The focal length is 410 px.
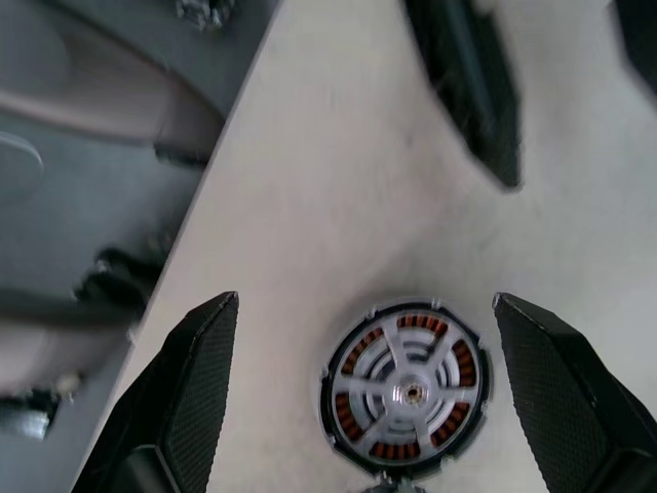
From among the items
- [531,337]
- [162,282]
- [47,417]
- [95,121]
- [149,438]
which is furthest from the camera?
[47,417]

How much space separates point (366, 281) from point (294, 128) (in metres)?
0.09

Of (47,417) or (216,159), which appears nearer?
(216,159)

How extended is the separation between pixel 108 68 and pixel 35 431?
34.97 inches

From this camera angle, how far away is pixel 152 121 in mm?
405

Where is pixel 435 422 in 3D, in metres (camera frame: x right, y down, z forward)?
(0.049, 0.079, 0.184)

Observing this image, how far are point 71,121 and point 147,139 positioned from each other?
3.46 inches

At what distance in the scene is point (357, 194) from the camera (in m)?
0.21

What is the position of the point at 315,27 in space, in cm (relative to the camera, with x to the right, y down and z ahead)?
(-0.6, -10.8, 19.7)

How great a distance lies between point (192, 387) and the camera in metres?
0.07

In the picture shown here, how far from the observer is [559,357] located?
7.5cm

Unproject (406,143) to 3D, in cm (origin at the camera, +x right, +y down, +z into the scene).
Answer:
(4.1, -5.4, 21.2)

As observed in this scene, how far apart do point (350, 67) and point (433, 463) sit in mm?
191

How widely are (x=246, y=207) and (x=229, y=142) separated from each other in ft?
0.10

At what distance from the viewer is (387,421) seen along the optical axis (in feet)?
0.60

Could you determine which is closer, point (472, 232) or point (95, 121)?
point (472, 232)

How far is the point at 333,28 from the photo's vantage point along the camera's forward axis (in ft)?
0.65

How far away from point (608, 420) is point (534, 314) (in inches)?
1.19

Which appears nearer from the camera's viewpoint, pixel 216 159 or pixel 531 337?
pixel 531 337

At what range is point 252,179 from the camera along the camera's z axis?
19.4cm

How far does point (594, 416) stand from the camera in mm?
64

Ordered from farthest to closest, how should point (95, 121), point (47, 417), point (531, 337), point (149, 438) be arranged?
point (47, 417), point (95, 121), point (531, 337), point (149, 438)

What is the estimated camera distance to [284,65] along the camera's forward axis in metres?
0.19
